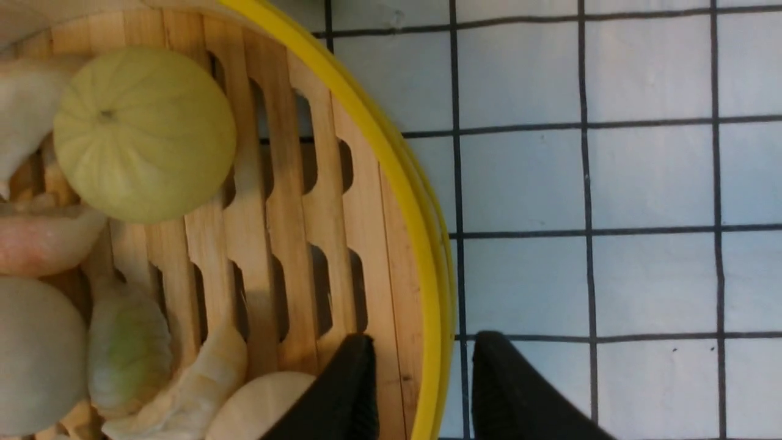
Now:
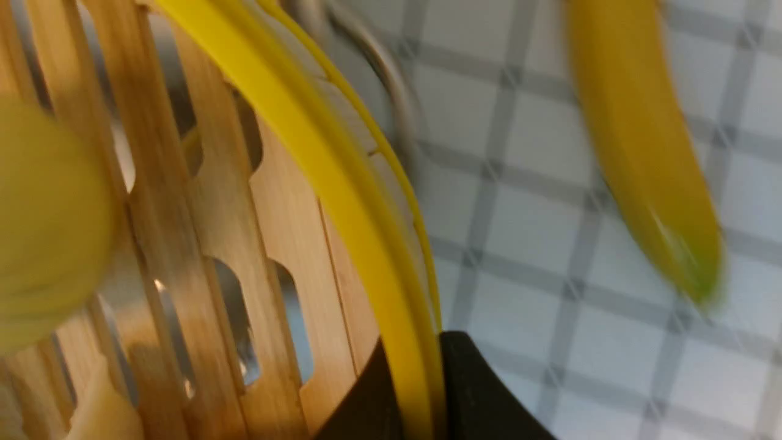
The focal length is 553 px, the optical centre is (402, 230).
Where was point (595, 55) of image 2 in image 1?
out of view
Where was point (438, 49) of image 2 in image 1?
out of view
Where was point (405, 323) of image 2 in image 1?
moved
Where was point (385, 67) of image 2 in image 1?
out of view
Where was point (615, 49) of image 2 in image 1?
out of view
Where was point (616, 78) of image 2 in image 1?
out of view
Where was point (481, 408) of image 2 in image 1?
on the gripper
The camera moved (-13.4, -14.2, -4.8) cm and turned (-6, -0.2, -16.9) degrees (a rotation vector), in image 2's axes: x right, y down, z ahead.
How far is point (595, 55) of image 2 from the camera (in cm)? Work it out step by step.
Match in image 1: out of view, so can't triangulate
Estimated depth ~ 22.1 cm
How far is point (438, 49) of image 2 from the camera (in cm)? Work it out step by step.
Match in image 1: out of view, so can't triangulate
Estimated depth ~ 24.6 cm
